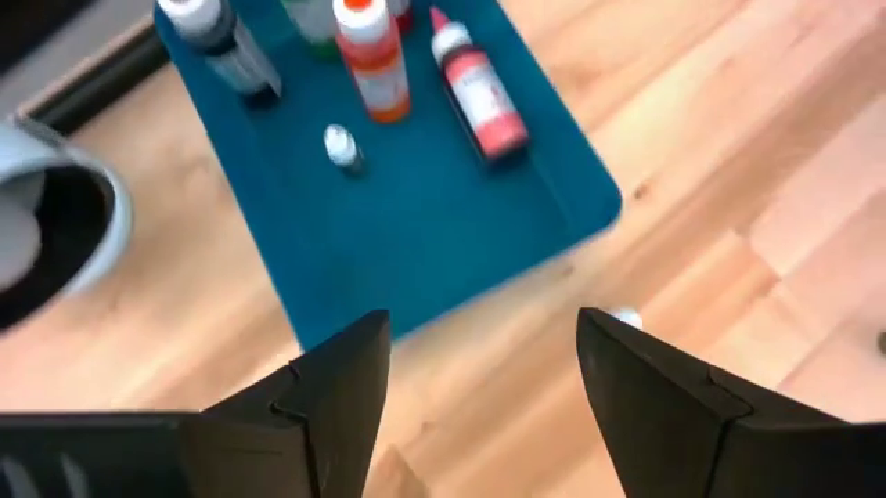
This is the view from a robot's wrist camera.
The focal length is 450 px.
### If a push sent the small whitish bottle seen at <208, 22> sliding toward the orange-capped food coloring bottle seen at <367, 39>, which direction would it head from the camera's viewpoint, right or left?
right

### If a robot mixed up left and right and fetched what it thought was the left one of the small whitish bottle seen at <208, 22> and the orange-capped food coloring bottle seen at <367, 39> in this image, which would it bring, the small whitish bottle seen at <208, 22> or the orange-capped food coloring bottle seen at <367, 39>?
the orange-capped food coloring bottle

